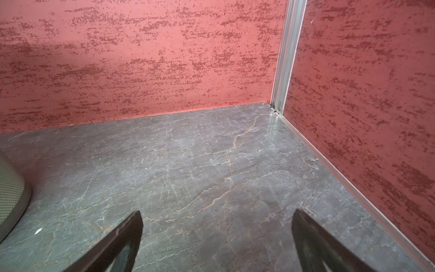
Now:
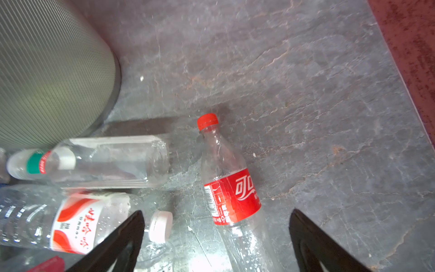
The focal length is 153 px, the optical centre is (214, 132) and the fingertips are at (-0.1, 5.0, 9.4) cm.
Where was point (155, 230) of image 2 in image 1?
out of view
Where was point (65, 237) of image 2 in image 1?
out of view
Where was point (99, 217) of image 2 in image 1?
out of view
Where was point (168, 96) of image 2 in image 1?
[54, 261]
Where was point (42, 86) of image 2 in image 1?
out of view
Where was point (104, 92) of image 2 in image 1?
out of view
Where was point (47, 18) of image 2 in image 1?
out of view
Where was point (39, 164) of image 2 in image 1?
out of view
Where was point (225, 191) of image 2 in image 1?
out of view
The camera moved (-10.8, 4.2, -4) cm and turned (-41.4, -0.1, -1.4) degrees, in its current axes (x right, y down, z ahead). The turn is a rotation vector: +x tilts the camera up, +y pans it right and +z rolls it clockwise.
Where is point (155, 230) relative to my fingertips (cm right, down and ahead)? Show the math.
Same point in image 1: out of view, so can't triangulate
Depth by eye ~ 18.0 cm
Right of the camera ~ -7.0 cm
Down from the camera ~ 10.8 cm
Offset = (right, down, depth) - fingertips = (-7.0, 10.8, 18.0) - (-0.1, 5.0, 9.4) = (-6.9, 5.8, 8.6) cm
Is that point where the fingertips would close? no
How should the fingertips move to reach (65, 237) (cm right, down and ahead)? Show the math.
Same point in image 1: out of view, so can't triangulate
Depth by eye ~ 16.6 cm
Right of the camera ~ -16.3 cm
Down from the camera ~ 10.8 cm
Offset = (right, down, depth) - fingertips = (-16.3, 10.8, 16.6) - (-0.1, 5.0, 9.4) = (-16.2, 5.8, 7.2) cm
Is that point where the fingertips would close? no
